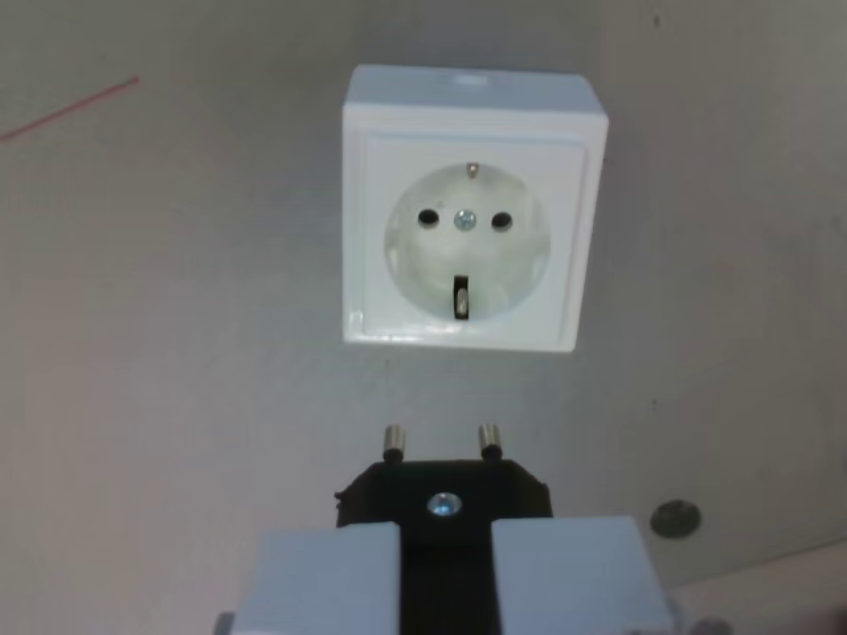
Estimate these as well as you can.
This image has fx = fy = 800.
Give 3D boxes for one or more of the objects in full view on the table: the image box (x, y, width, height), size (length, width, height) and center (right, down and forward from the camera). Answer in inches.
1. white power socket: [343, 66, 264, 286]; [2.4, 2.3, 2.1]; [0.4, -1.2, 8.3] in

